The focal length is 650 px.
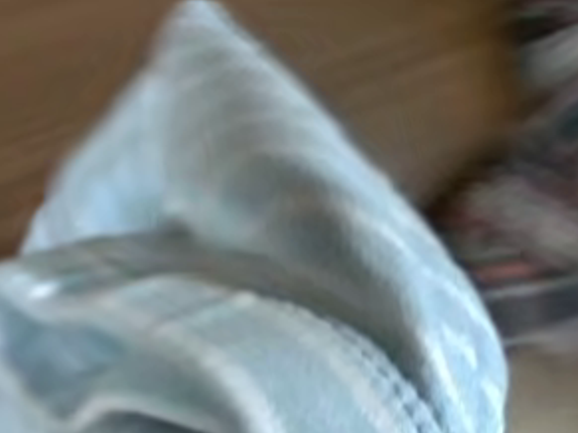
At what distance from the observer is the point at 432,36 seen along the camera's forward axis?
0.362m

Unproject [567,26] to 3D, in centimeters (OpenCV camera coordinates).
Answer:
(16.1, -11.1, 36.2)

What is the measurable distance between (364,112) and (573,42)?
13.6cm

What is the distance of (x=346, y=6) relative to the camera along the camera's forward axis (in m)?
0.340

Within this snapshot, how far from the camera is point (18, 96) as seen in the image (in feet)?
0.875

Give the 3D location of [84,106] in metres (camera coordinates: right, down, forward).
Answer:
(-0.079, -0.043, 0.276)

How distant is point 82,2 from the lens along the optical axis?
11.14 inches

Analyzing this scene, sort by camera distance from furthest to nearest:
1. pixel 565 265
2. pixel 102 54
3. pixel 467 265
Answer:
pixel 565 265
pixel 467 265
pixel 102 54

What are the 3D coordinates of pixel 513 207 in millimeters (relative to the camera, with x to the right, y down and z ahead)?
(118, -5, 328)

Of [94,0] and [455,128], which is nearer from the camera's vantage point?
[94,0]

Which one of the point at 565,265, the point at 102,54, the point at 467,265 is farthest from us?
the point at 565,265

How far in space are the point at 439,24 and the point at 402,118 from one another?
66 mm

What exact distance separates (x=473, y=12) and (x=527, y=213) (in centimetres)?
13.0

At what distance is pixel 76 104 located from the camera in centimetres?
27.5

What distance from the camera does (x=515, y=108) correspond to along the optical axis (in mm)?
383

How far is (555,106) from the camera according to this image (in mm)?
356

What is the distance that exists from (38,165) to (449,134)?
208 millimetres

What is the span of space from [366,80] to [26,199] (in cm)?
17.0

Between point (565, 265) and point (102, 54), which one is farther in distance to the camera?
point (565, 265)

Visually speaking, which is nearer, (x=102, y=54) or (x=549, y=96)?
(x=102, y=54)

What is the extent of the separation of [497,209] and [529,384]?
111 mm

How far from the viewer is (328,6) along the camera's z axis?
0.335 metres

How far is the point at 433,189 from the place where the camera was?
34.6 cm
